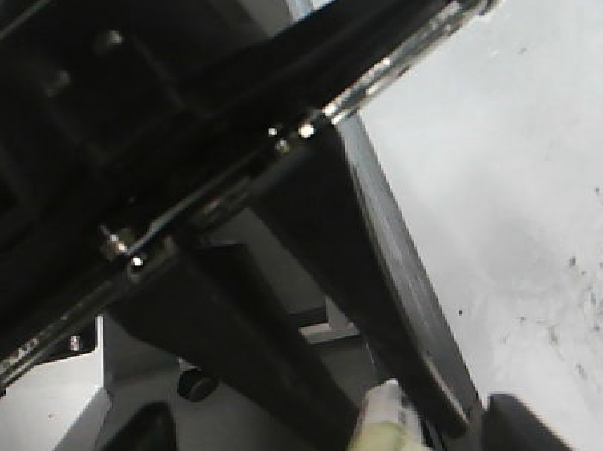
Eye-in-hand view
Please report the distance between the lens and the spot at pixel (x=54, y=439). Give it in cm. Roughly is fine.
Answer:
41
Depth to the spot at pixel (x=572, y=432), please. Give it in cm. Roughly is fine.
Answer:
24
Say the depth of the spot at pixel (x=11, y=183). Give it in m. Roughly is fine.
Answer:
0.16
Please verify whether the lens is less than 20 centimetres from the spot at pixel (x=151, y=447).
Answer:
Yes
